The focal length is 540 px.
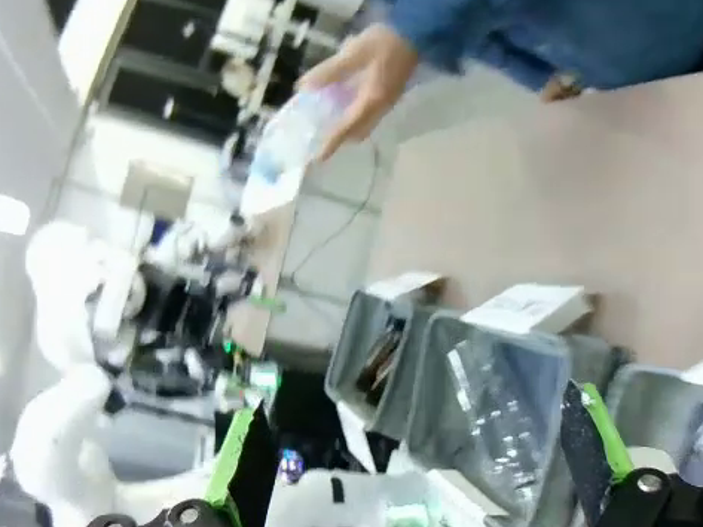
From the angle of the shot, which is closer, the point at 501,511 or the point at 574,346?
the point at 574,346

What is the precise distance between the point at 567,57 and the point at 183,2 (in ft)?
18.237

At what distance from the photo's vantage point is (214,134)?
19.084ft

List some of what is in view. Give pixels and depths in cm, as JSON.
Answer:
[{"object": "CAN basket", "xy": [662, 407], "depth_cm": 44.2}]

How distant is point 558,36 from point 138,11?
5709 millimetres

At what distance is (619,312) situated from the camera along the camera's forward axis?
0.564 m

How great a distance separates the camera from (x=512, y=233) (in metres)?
0.786

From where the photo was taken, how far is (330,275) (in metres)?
3.005

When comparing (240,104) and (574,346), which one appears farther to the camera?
(240,104)

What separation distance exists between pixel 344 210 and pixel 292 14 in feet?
9.672

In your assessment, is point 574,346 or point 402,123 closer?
point 574,346

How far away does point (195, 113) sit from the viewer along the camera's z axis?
567.7 cm

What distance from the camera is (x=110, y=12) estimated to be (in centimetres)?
471.7

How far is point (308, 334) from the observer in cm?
286.0

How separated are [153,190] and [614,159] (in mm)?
5695

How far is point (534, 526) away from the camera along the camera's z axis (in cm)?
49.0

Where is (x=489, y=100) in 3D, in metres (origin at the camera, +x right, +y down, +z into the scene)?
(0.678, -0.820, 2.566)

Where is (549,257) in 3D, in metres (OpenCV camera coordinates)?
(0.265, -0.009, 0.698)
